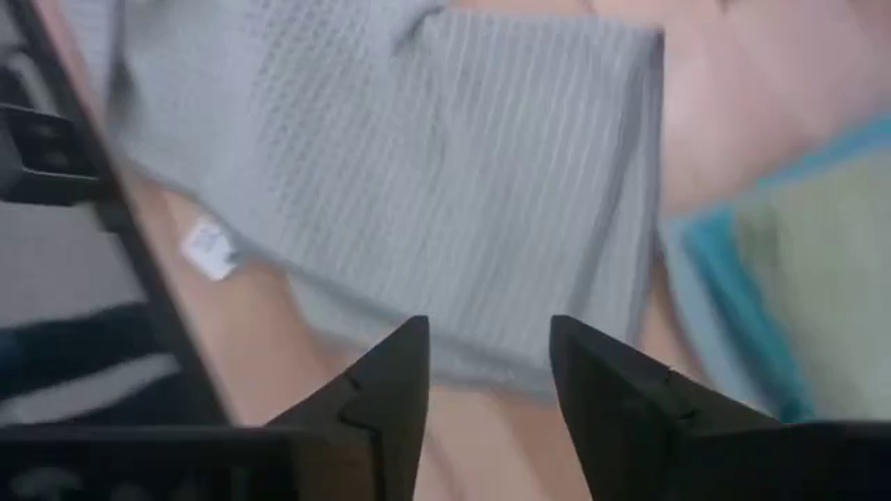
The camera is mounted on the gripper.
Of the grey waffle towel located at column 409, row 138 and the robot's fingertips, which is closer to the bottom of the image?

The robot's fingertips

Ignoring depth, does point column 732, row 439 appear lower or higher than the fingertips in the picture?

Lower

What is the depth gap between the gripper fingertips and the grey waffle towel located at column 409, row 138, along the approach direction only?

13.8 cm

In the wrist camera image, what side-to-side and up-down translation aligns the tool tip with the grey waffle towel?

Left by 3.0 cm; up by 3.0 cm

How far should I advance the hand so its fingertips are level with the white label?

14.5 cm

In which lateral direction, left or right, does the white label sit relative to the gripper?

Left

